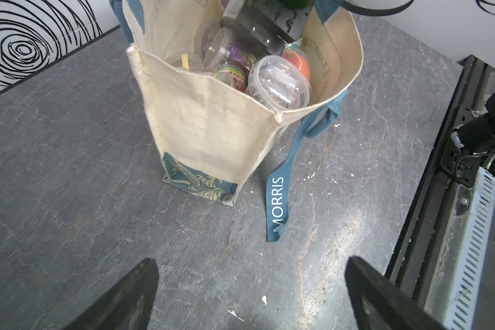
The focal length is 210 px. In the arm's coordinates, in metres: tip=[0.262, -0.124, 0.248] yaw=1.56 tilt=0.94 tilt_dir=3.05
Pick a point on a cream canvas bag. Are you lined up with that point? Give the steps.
Cream canvas bag: pixel (215, 130)
Where the gripper would land if it went straight down: (233, 262)
Offset right in the image ≈ -0.026 m
Offset up in the image ≈ 0.104 m
Image right, in the arm's axes = (cos(yaw), sin(yaw)) = (cos(1.56), sin(1.56)) = (0.011, 1.000)
Image up, in the arm's axes = (-sin(yaw), cos(yaw)) = (-1.000, 0.011)
Move = offset right × image right + offset up × image up = -0.026 × (0.011, 1.000) + 0.104 × (-1.000, 0.011) = (-0.104, -0.025) m
Target = tip + move = (0.262, -0.124) + (-0.104, -0.025) = (0.158, -0.149) m
Length of the move = √((-0.104)² + (-0.025)²) = 0.107 m
Lined up (within 0.02 m)? 0.107 ≥ 0.02, so no
